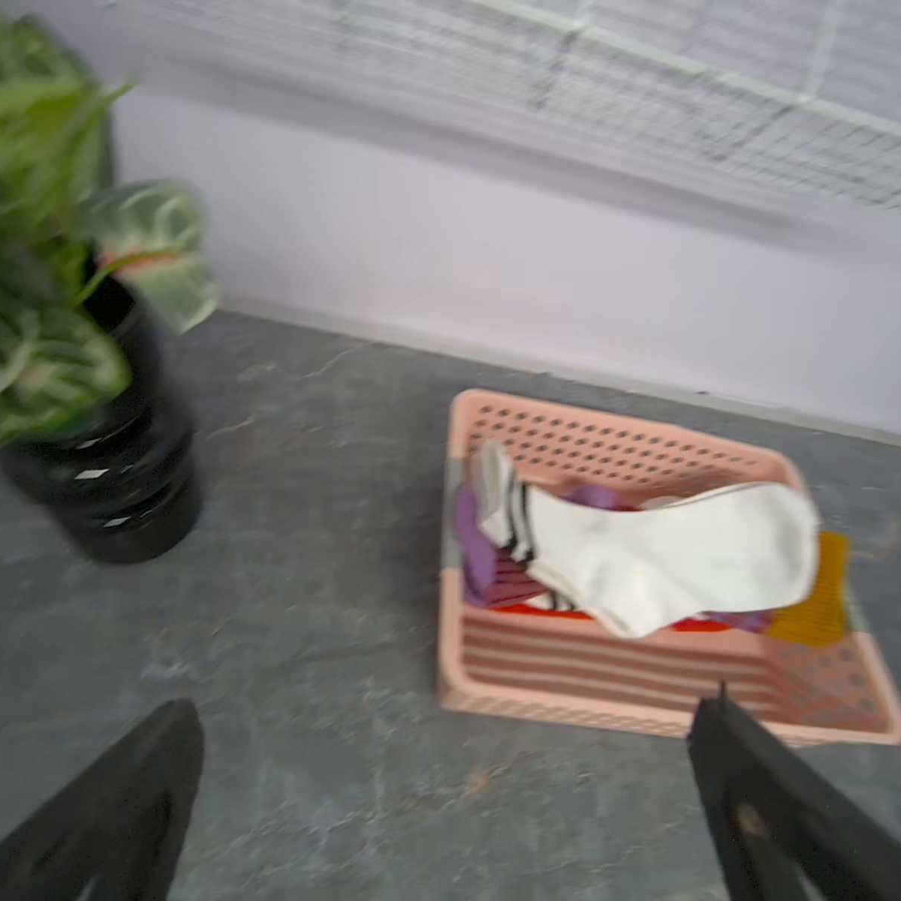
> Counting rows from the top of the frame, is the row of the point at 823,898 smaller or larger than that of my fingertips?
The row number is larger for the point at 823,898.
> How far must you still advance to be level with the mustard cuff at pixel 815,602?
Around 8.4 inches to go.
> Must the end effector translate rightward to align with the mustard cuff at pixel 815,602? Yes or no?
yes
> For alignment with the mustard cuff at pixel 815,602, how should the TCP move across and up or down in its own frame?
It's 10.8 inches right and 6.7 inches down.
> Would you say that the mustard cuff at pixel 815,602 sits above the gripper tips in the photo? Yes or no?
Yes.
